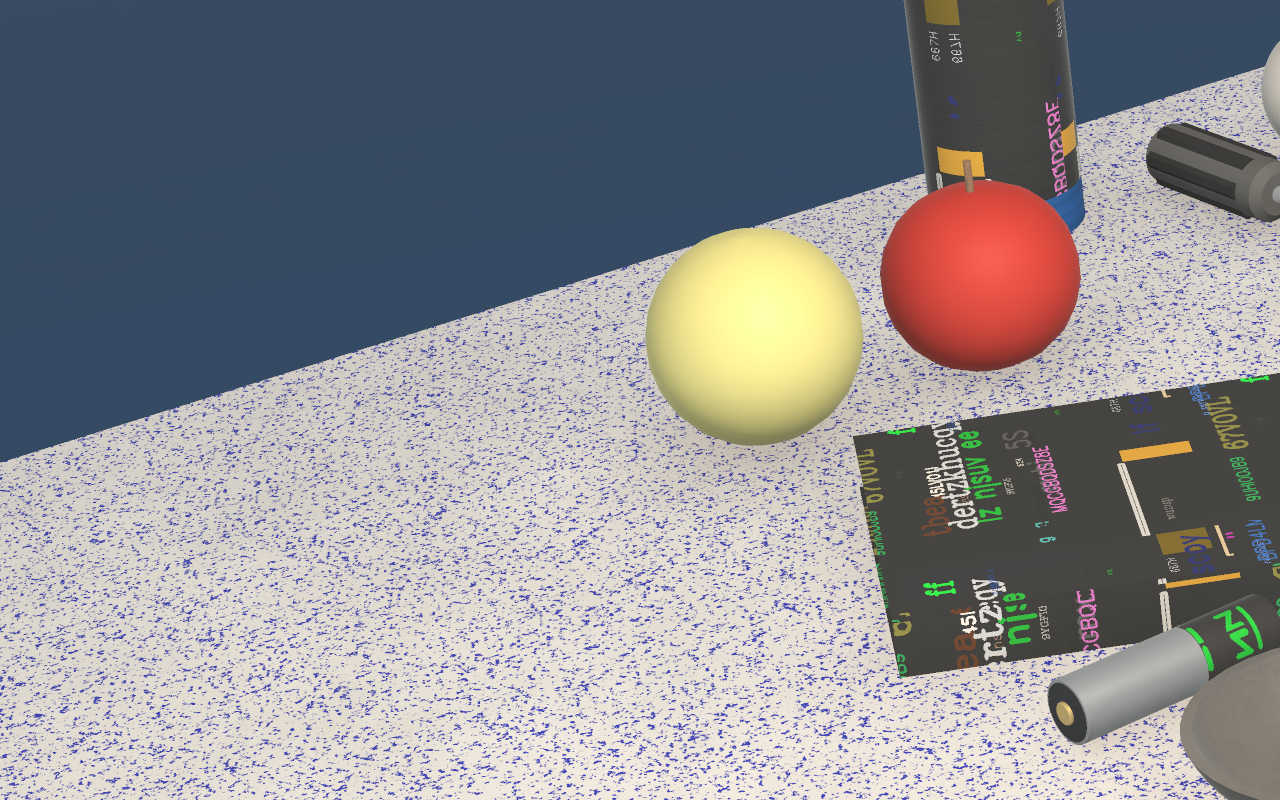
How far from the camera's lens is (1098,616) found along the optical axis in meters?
1.072

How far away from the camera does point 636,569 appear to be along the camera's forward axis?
115.9 cm

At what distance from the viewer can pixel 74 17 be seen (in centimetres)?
476.2

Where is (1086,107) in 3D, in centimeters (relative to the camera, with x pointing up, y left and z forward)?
(29.5, -45.0, 400.7)

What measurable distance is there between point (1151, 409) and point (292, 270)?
110.14 inches

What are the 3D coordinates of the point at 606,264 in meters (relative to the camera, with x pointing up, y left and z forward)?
(0.130, 0.032, 3.813)

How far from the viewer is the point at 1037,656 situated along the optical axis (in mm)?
1076

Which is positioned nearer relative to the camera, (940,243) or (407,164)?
(940,243)

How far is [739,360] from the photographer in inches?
46.63

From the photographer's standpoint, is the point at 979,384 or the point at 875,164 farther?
the point at 875,164

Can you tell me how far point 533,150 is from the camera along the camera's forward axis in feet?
13.531

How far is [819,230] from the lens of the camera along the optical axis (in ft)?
4.512

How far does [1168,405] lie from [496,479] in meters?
0.210

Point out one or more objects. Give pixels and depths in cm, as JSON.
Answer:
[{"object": "battery", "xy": [1160, 669], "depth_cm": 103.0}]

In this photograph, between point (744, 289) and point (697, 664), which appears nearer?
point (697, 664)

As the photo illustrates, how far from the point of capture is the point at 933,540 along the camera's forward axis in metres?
1.109

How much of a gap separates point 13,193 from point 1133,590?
327.5 cm
